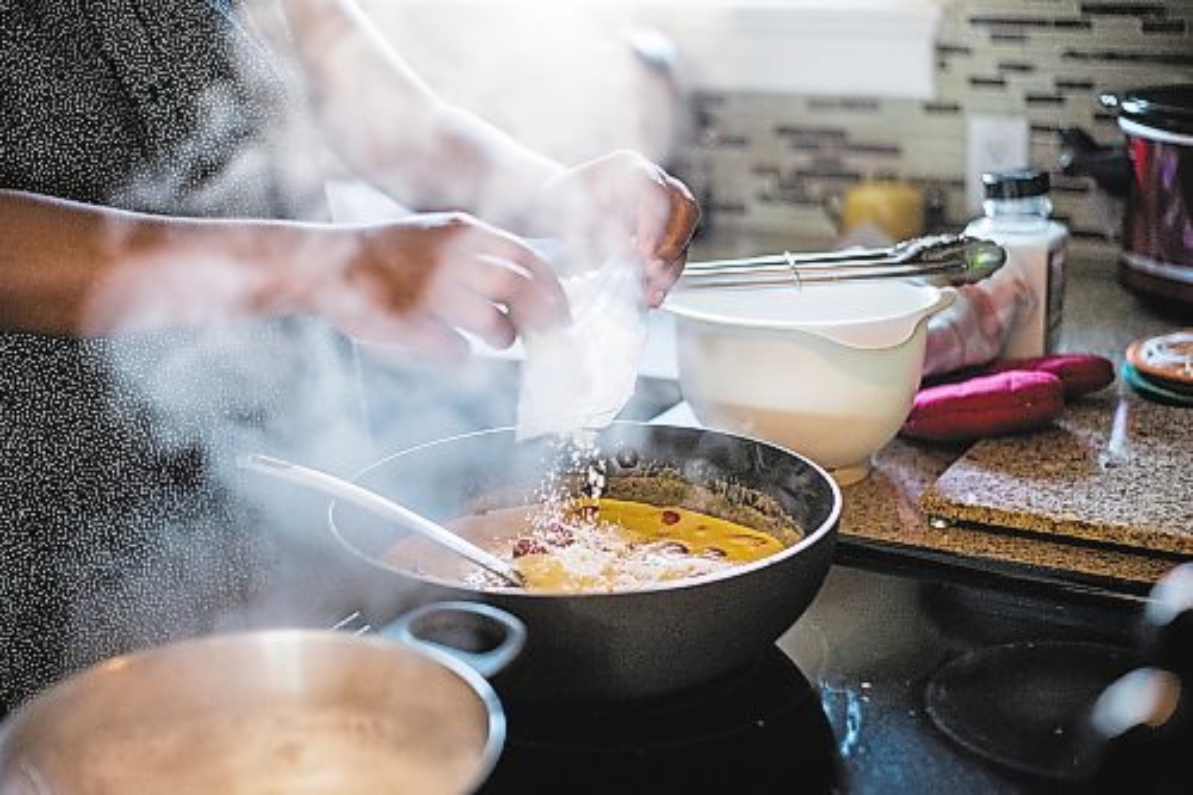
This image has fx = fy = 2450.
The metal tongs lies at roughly 5.9 ft from the camera.
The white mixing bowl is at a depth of 5.8 ft.
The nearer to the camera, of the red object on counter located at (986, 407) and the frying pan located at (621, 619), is the frying pan.
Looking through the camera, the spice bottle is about 6.6 ft away.
